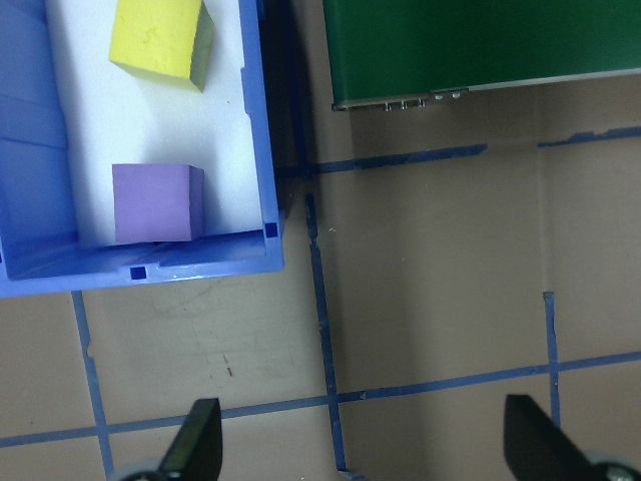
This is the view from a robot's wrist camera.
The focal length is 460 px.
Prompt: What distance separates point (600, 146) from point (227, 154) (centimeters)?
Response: 37.6 centimeters.

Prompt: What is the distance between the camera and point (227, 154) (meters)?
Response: 0.432 meters.

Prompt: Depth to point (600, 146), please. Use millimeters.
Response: 475 millimeters.

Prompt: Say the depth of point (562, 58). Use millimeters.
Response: 396 millimeters.

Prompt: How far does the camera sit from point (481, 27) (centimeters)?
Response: 39.0 centimeters.

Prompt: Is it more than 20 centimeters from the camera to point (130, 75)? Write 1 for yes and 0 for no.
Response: 1

